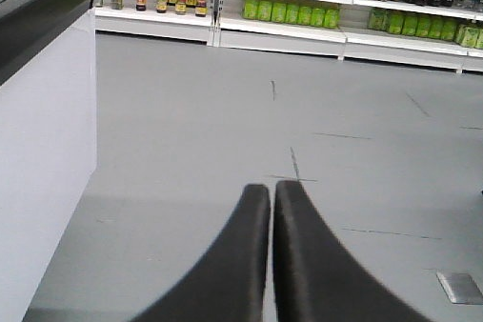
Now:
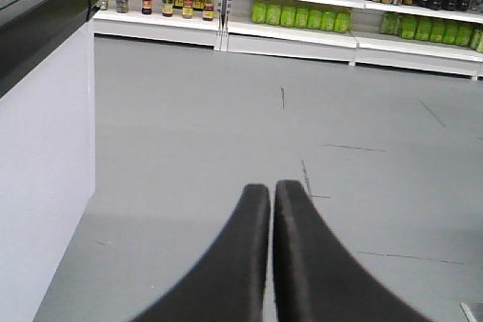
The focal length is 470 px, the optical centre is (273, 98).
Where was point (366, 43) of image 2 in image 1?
[354, 38]
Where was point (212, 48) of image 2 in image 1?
[205, 43]
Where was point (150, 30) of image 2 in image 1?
[144, 25]
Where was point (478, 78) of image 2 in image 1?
[462, 71]
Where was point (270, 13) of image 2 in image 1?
[261, 10]
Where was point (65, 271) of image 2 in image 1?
[67, 246]
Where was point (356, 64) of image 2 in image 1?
[345, 58]
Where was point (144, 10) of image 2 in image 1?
[138, 7]
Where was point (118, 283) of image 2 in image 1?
[118, 255]
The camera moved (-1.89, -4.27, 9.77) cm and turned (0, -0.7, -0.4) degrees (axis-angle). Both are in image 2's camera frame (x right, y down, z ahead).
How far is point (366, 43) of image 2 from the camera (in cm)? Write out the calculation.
Same point in image 1: (354, 38)
Lens distortion: small
Corrected for the turn = (354, 38) rotated by (0, 0.7, 0.4) degrees = (360, 38)
Disparity in x = 360 - 366 = -6 px, too small to triangulate
Depth by eye ≈ 330.9 cm
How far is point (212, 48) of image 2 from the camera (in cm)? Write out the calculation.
Same point in image 1: (205, 43)
Lens distortion: small
Corrected for the turn = (205, 43) rotated by (0, 0.7, 0.4) degrees = (211, 43)
Disparity in y = 43 - 48 = -5 px, too small to triangulate
Depth by eye ≈ 318.5 cm
